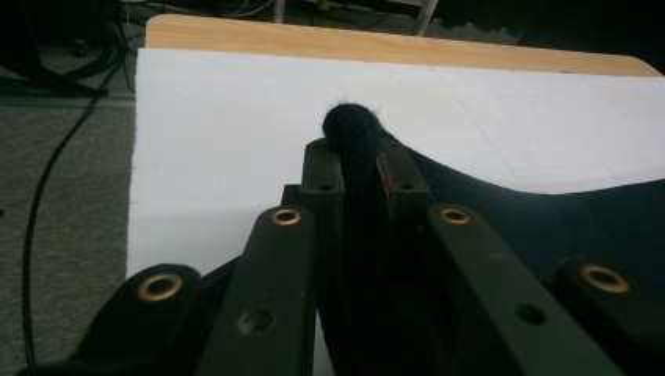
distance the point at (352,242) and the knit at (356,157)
2.5 centimetres
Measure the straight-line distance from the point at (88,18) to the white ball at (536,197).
There isn't a white ball in this view.
